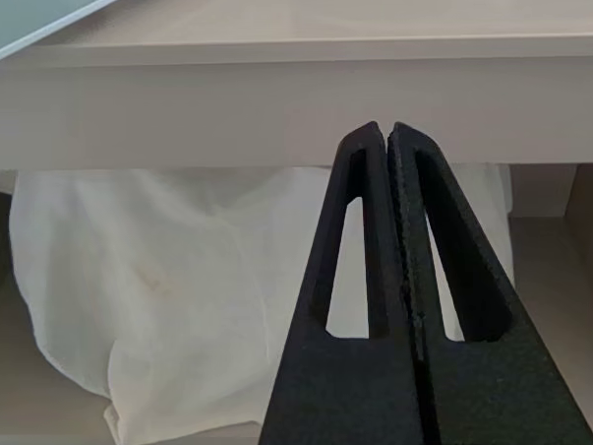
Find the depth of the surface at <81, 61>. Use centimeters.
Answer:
~38.4 centimeters
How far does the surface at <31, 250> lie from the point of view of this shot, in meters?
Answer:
~0.656 meters
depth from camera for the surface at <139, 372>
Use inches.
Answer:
~28.7 inches
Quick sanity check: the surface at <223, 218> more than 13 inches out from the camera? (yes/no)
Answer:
Yes
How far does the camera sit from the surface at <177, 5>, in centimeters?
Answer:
~40.8 centimeters
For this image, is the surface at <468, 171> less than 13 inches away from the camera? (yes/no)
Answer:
No
